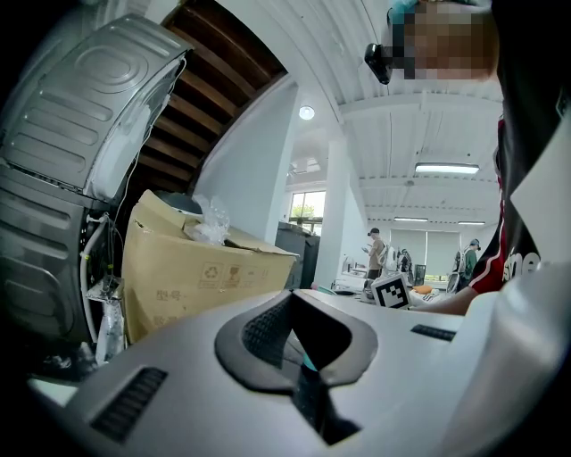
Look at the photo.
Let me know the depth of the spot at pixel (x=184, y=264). 248 mm
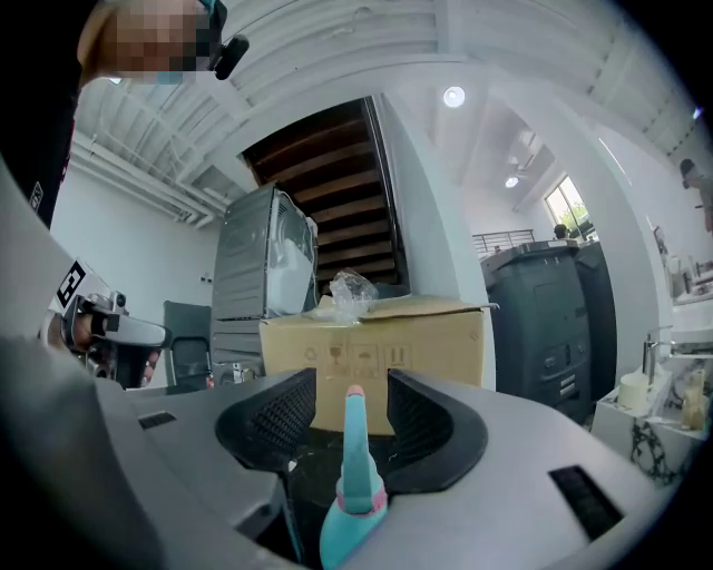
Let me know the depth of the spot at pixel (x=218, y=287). 862 mm
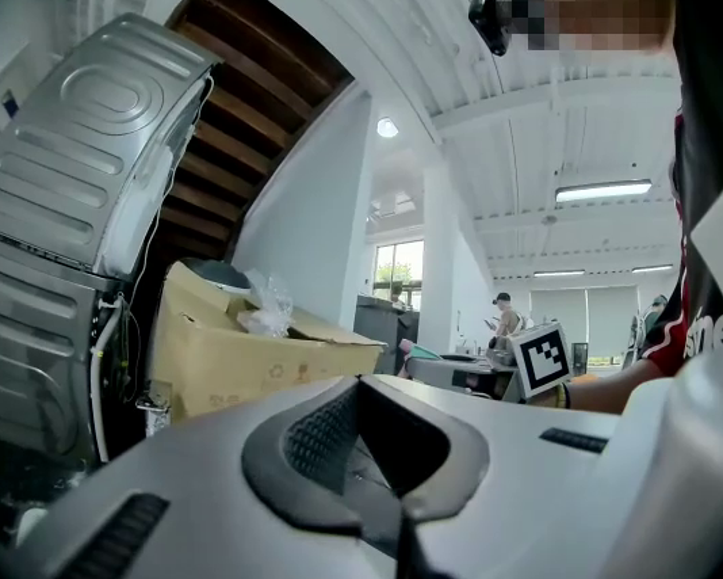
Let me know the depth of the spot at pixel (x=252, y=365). 344 mm
